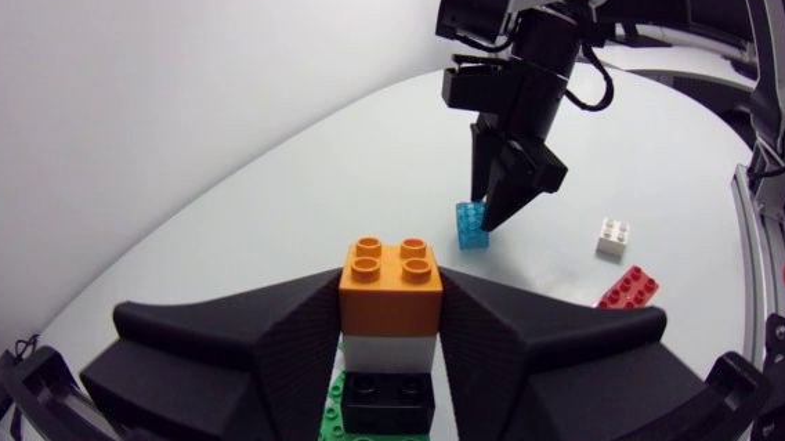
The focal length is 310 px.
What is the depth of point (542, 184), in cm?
19.3
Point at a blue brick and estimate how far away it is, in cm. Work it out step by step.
Location: (473, 224)
Edges: (470, 203), (474, 250)
Size in the image = √((474 − 470)² + (250 − 203)²) = 47 px
Physical size ≈ 4.9 cm
Depth = focal length × physical size / size in the image = 310 × 4.9 / 47 = 32.3 cm
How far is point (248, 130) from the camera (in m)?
0.661
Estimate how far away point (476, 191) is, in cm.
31.4
